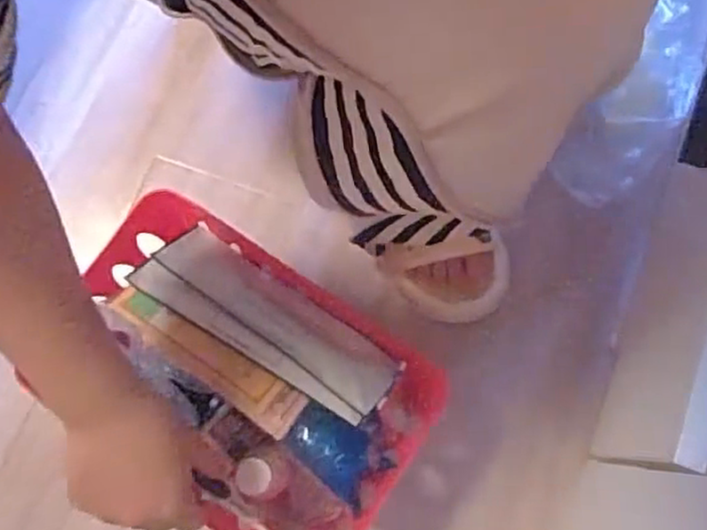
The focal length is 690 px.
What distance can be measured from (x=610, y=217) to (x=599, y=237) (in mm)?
22

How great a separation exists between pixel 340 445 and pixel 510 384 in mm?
197

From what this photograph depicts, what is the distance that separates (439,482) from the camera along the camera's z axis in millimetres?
638

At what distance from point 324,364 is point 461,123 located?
0.32 m

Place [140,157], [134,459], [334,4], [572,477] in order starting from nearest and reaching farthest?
1. [334,4]
2. [134,459]
3. [572,477]
4. [140,157]

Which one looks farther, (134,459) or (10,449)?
(10,449)

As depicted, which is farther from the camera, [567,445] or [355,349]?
[567,445]

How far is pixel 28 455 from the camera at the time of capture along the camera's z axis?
26.88 inches

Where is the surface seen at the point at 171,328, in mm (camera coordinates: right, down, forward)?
(-151, 53, 589)

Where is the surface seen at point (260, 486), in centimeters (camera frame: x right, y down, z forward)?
(-7.4, 17.6, 55.6)

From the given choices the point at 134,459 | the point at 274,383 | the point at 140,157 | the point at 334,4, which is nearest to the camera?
the point at 334,4

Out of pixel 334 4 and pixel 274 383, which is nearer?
pixel 334 4

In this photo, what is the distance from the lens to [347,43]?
29.8cm

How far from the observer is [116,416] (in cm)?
45.7

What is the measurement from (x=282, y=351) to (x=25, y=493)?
308mm

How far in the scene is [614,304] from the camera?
66.2cm

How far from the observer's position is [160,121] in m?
0.77

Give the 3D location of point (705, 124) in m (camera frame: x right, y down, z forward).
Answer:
(0.273, -0.109, 0.524)

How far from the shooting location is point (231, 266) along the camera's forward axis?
612mm

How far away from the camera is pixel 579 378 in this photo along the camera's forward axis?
2.174ft

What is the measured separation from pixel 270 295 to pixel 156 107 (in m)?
0.31

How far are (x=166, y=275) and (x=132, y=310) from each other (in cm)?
4.0

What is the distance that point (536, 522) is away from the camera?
2.080 ft
